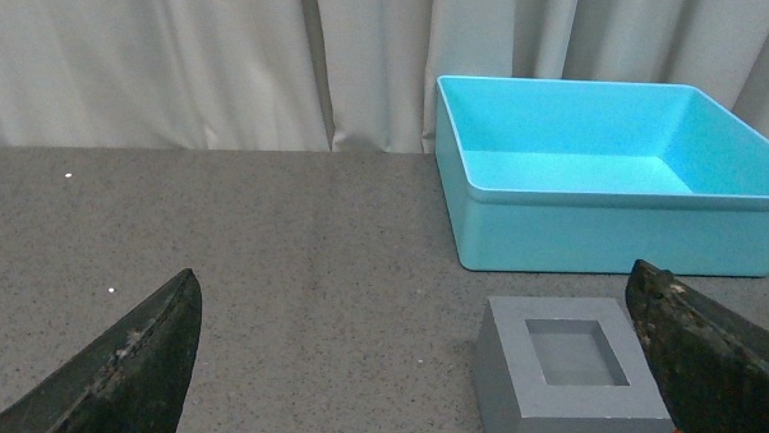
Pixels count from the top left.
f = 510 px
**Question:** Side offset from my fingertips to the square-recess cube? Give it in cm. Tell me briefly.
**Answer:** 10.5 centimeters to the right, more or less.

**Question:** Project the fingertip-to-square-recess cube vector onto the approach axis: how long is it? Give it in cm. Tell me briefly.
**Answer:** 10.1 centimeters from the fingertips.

